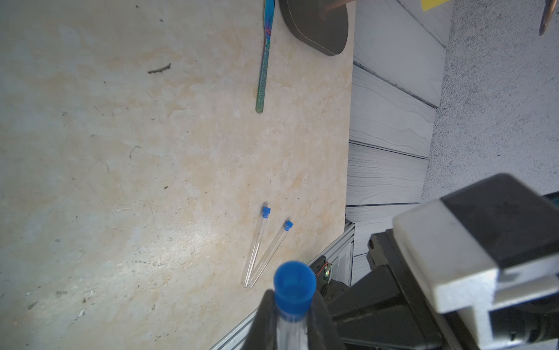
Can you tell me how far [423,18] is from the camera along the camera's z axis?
0.492 meters

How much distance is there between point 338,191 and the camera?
0.632 meters

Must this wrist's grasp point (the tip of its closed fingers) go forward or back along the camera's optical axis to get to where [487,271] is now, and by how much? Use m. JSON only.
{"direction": "back", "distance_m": 0.038}

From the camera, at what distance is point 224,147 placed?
31.9cm

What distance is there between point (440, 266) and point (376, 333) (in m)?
0.076

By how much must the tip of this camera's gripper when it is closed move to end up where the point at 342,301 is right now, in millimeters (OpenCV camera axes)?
(37, 20, 31)

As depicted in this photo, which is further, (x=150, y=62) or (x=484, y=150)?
(x=484, y=150)

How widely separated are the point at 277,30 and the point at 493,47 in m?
0.479

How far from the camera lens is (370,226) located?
74.0 cm

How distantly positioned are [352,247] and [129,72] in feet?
2.673

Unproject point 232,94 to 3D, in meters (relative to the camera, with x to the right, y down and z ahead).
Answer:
(-0.085, -0.135, 0.311)

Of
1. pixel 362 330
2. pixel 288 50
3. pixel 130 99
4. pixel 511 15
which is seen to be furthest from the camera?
pixel 511 15

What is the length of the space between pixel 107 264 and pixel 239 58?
0.319 metres

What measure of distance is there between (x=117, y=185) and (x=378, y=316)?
28.6cm

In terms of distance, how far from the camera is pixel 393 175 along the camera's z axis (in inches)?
25.01

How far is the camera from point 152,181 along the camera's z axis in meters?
0.254

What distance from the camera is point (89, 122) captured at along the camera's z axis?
0.665ft

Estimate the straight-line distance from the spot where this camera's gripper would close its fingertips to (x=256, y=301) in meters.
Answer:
0.404

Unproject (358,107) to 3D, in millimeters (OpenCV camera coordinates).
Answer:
(242, -241, 648)

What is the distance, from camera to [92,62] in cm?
19.7

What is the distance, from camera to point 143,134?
0.237 metres

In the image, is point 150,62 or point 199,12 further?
point 199,12

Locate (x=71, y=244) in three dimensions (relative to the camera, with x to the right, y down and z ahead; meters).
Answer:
(-0.231, 0.059, 0.210)

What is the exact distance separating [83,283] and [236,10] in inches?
15.29

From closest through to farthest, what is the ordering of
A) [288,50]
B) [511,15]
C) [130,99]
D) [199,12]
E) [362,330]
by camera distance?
[362,330] < [130,99] < [199,12] < [288,50] < [511,15]

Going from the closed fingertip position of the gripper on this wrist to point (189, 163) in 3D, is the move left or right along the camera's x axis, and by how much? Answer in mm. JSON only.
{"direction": "left", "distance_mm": 141}

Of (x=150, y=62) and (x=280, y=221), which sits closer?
(x=150, y=62)
